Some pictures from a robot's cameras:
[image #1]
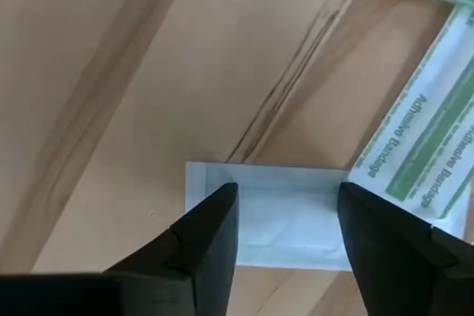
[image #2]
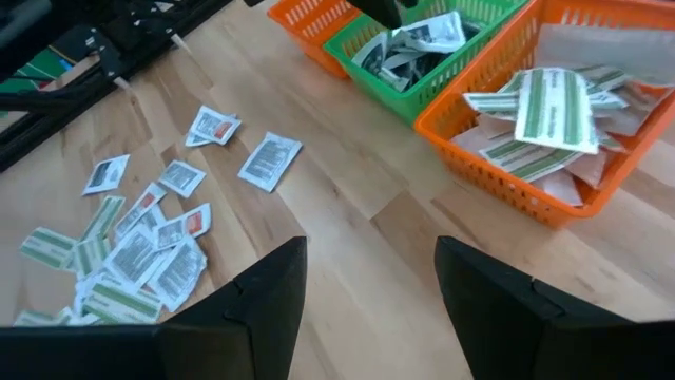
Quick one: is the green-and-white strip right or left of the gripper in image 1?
right
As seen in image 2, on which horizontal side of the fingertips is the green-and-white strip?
left
